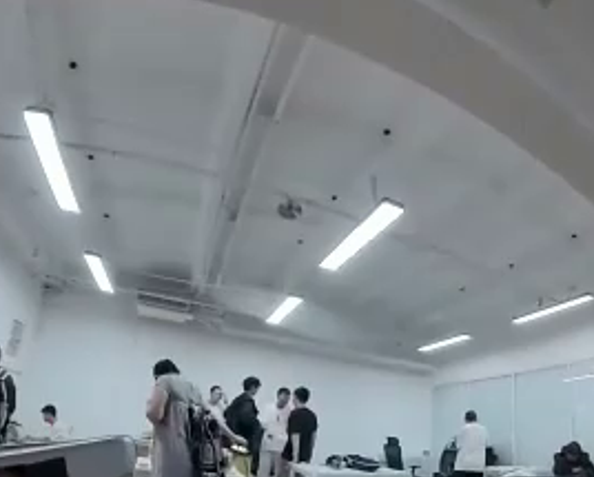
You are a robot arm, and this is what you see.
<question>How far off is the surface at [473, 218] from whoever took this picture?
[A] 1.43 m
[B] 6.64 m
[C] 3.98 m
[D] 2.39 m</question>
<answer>[C]</answer>
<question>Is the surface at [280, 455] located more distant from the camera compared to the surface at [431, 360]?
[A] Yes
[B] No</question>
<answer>[B]</answer>
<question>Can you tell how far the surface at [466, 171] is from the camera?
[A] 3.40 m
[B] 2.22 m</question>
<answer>[A]</answer>
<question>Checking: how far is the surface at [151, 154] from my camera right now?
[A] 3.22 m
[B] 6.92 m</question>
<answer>[A]</answer>
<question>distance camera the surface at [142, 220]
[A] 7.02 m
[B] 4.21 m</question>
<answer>[B]</answer>
